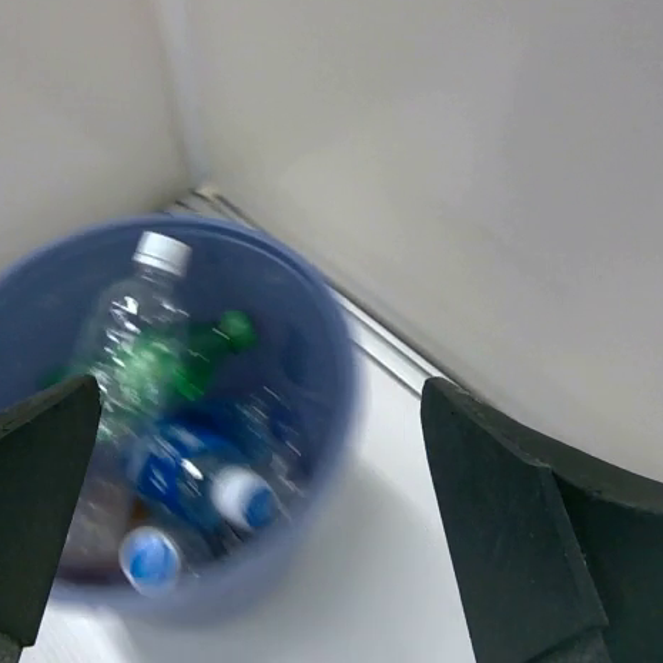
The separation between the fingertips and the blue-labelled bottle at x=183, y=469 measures 9.8 inches.
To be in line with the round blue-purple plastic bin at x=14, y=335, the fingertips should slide 6.8 inches left.
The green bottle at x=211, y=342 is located 11.9 inches from the end effector's fingertips.
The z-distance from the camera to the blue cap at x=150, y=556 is 11.9 inches.
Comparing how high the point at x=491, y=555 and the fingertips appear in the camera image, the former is lower.
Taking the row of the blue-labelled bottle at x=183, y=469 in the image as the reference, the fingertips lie above it.
